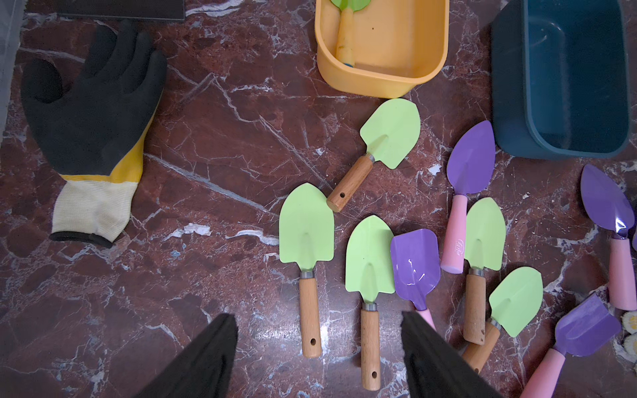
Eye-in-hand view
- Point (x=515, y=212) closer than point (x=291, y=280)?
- No.
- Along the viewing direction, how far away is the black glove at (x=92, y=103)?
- Approximately 237 millimetres.
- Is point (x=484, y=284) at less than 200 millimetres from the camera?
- No.
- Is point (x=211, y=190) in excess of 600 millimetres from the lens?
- No.
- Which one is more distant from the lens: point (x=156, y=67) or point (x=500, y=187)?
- Point (x=500, y=187).
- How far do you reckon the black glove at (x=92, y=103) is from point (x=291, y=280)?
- Approximately 288 millimetres.
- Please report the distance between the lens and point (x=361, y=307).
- Approximately 302 millimetres.
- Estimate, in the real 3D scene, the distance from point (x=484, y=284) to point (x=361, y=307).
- Approximately 171 millimetres.
